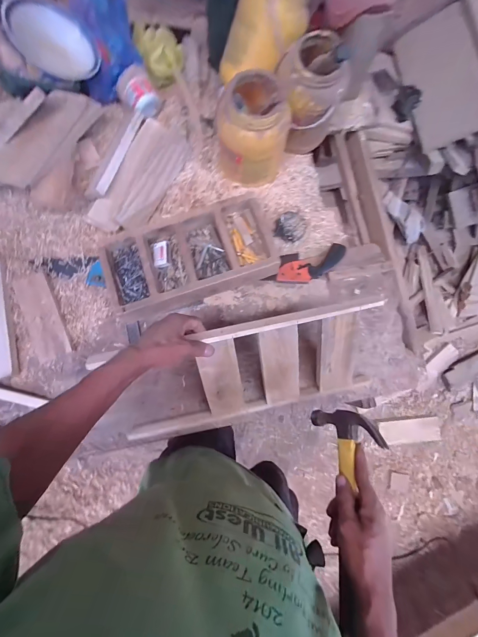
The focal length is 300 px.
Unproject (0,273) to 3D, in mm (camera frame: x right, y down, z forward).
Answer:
(-561, -106, 696)

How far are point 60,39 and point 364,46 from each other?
679 mm

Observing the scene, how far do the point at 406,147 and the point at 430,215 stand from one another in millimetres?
467

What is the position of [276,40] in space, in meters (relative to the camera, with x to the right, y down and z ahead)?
(0.079, -0.592, 0.631)

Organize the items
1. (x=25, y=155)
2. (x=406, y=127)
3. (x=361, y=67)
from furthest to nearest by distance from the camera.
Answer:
(x=406, y=127) → (x=361, y=67) → (x=25, y=155)

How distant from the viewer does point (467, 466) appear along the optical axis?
1346mm

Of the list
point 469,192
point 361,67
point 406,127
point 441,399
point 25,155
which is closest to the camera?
point 25,155

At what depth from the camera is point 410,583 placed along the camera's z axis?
1264 millimetres

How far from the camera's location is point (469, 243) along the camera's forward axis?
4.442ft

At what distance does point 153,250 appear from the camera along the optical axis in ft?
2.22

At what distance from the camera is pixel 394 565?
130.2 centimetres

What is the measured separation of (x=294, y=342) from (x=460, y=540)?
149.4 cm

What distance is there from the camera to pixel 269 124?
60.9 centimetres

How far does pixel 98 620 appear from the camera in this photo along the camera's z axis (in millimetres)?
175

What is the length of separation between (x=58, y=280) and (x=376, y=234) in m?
0.84

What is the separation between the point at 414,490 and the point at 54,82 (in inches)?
74.88

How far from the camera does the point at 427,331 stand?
4.161 ft

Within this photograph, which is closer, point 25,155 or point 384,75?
point 25,155

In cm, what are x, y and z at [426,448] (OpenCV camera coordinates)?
(85.8, 59.7, 135.6)

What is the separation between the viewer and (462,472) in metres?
1.34

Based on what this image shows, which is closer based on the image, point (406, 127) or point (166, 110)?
point (166, 110)

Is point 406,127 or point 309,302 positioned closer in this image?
point 309,302

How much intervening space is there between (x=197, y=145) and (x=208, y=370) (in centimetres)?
59.0
